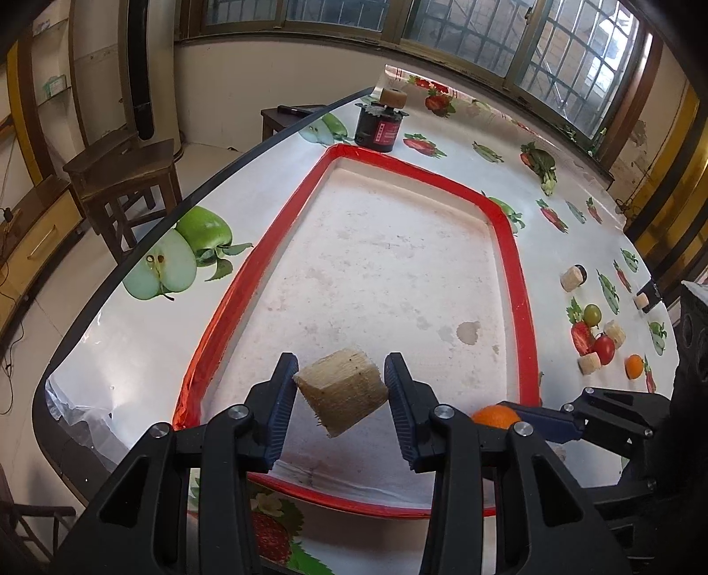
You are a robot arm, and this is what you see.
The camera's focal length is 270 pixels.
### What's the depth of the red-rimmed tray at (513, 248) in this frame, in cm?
22.7 cm

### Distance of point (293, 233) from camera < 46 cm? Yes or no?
yes

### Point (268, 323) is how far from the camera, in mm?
167 mm

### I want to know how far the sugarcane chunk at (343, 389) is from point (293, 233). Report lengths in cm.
14.6 cm

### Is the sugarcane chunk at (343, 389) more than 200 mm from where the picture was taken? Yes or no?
no

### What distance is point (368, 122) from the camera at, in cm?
30.8 cm

